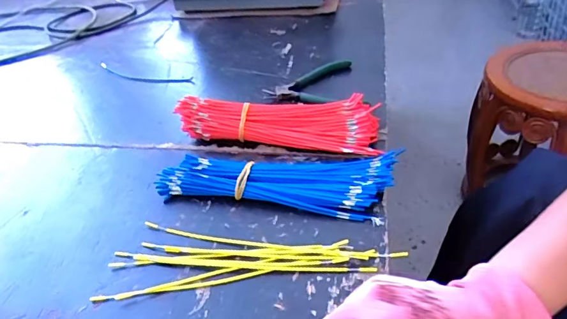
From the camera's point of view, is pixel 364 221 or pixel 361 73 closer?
pixel 364 221

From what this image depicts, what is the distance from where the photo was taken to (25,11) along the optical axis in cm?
105.2

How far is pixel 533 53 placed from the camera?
1002 mm

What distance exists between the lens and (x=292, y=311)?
0.36m

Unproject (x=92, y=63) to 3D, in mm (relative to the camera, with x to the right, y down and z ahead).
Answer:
(-343, -172, 778)

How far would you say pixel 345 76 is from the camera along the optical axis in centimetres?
66.0

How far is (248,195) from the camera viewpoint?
1.533 feet

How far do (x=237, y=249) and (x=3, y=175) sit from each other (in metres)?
0.34

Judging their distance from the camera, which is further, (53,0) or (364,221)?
(53,0)

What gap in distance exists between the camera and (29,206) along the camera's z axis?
1.641 ft

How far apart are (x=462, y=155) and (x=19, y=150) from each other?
114.6 centimetres

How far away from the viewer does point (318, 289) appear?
0.38 m

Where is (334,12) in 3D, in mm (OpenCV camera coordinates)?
(100, -289, 854)

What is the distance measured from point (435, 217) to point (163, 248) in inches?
34.85

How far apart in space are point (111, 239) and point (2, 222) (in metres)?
0.14

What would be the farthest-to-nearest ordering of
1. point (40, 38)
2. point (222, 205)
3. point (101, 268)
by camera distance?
point (40, 38) → point (222, 205) → point (101, 268)

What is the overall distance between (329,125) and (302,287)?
21.2 centimetres

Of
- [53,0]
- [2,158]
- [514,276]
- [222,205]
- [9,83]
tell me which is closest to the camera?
[514,276]

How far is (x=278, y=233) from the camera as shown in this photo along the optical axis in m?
0.43

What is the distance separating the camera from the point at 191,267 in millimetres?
411

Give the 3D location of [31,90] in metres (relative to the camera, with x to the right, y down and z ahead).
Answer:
(-0.415, -0.114, 0.716)

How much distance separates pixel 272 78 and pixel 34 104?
37.2 cm

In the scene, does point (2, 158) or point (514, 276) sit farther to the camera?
point (2, 158)
